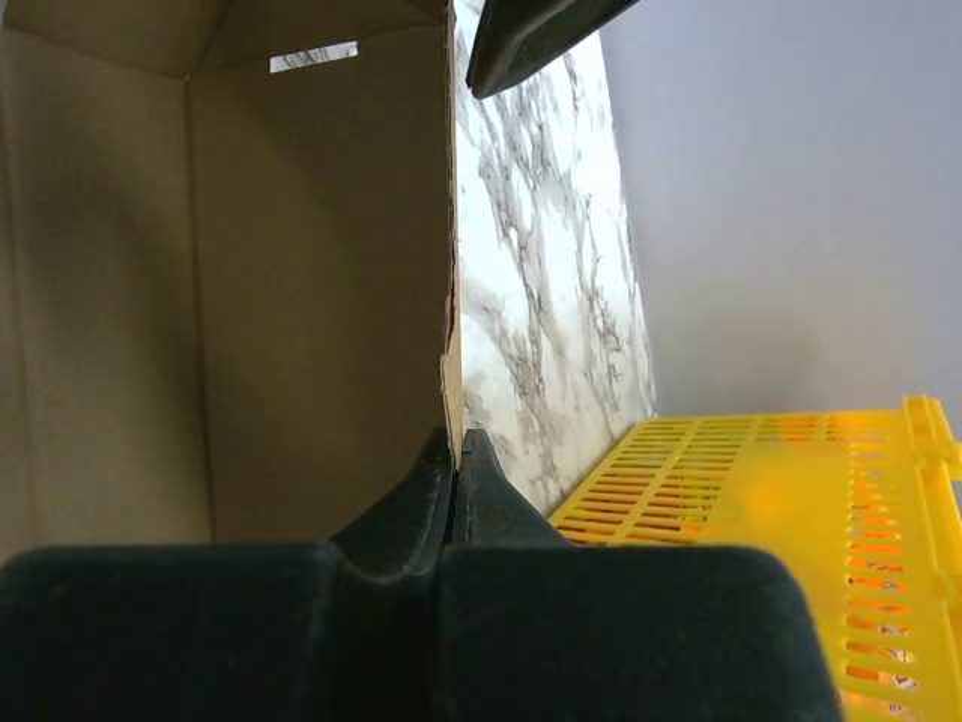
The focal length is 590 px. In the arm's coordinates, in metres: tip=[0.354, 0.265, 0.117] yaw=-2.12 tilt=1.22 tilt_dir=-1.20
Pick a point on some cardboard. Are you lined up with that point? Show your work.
Cardboard: pixel (232, 354)
Where the gripper would land, going straight down: (382, 435)
Gap right in the picture ≈ -0.010 m
Gap up in the picture ≈ 0.022 m
Picture right, in the arm's axes = (cos(yaw), sin(yaw)) = (cos(-2.12), sin(-2.12)) = (-0.522, -0.853)
Picture up, in the arm's axes = (-sin(yaw), cos(yaw)) = (0.853, -0.522)
Move = gap right × picture right + gap up × picture up = -0.010 × (-0.522, -0.853) + 0.022 × (0.853, -0.522) = (0.024, -0.003) m
New position = tip + move = (0.354, 0.265) + (0.024, -0.003) = (0.378, 0.262) m
Distance to move = √(0.024² + (-0.003)²) = 0.024 m
Lined up (within 0.02 m)? 0.024 ≥ 0.02, so no
